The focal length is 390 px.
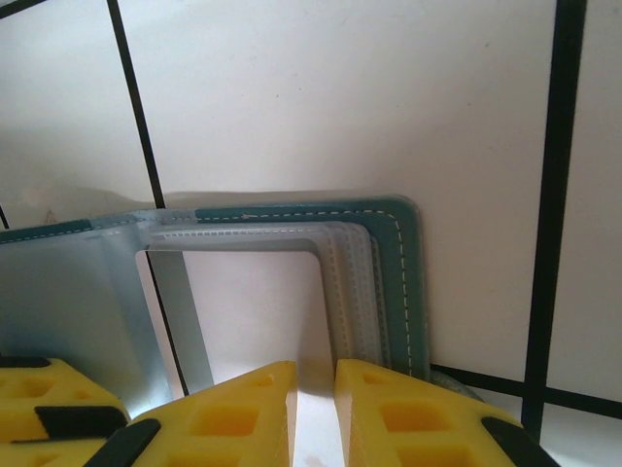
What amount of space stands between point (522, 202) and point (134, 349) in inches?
4.44

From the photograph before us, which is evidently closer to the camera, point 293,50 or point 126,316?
point 293,50

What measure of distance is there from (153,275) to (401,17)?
85 millimetres

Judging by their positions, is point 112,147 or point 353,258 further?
point 112,147

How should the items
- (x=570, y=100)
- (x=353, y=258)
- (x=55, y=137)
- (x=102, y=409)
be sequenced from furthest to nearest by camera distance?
(x=55, y=137)
(x=102, y=409)
(x=353, y=258)
(x=570, y=100)

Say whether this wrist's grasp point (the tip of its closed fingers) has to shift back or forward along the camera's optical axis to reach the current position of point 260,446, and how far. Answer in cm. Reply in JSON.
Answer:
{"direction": "back", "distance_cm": 3.7}

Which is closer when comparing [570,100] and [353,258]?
[570,100]

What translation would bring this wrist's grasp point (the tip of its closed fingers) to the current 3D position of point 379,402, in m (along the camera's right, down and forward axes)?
(0.010, -0.005, -0.024)

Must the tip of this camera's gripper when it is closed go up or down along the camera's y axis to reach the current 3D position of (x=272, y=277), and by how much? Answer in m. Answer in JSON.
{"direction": "up", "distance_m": 0.025}

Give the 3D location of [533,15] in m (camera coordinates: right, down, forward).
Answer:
(0.035, -0.035, 0.060)

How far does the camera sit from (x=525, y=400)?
0.082 metres

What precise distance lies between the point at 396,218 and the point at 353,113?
2.3cm

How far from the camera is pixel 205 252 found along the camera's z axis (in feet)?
0.314

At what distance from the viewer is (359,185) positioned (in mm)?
83

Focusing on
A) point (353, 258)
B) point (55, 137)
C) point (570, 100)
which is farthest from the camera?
point (55, 137)

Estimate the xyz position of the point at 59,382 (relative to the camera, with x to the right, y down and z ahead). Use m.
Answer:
(-0.075, 0.044, 0.114)

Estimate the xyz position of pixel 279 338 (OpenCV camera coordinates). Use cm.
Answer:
(-0.8, 2.5, 9.5)

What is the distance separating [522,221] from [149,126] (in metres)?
0.095

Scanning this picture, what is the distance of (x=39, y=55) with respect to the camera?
0.385 feet

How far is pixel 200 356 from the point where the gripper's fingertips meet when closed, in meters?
0.036

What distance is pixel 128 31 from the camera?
9.8 centimetres

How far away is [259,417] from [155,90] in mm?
84

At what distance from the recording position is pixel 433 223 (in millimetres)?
78

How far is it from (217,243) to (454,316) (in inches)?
2.28

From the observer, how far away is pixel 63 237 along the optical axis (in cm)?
12.1

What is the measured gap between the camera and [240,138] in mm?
93

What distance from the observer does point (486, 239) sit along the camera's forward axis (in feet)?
0.244
